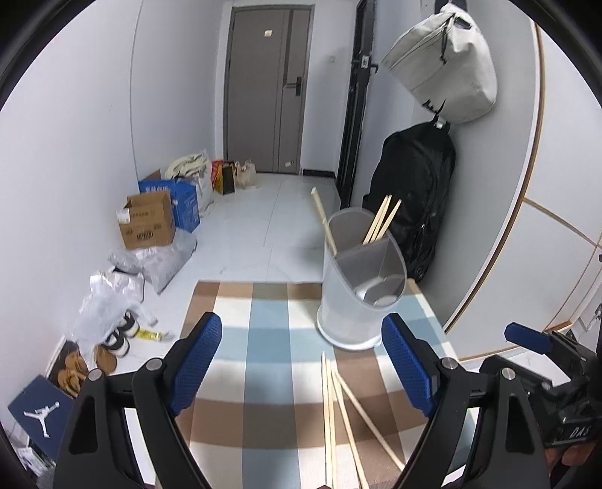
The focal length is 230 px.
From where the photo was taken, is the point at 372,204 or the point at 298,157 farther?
the point at 298,157

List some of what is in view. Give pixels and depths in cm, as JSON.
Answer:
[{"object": "pale plastic holder", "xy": [361, 297], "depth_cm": 26.2}, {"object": "blue box", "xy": [186, 201], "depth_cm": 118.4}, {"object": "cardboard box", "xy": [149, 224], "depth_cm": 88.7}, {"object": "checked cloth", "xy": [271, 339], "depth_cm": 32.5}]

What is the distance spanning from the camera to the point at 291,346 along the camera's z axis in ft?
1.042

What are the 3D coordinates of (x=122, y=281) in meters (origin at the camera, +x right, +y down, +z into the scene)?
(-0.777, 0.106, 0.787)

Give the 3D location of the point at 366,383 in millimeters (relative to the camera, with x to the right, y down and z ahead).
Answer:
(89, 171, 271)

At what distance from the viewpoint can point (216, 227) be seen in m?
1.388

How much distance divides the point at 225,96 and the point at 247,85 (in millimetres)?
245

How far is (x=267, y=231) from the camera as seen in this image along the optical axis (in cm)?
139.4

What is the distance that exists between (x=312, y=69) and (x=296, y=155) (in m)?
0.968

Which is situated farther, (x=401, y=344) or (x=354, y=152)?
(x=354, y=152)

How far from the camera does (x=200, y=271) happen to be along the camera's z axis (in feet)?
3.415

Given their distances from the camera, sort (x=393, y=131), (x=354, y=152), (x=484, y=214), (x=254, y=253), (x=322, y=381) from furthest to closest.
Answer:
(x=254, y=253), (x=354, y=152), (x=393, y=131), (x=484, y=214), (x=322, y=381)

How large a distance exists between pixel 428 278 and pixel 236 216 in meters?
1.293

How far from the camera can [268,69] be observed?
5.693 feet

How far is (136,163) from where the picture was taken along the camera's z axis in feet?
3.163

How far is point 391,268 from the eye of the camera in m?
0.314

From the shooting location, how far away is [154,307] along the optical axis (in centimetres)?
82.1

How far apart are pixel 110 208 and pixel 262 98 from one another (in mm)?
1856
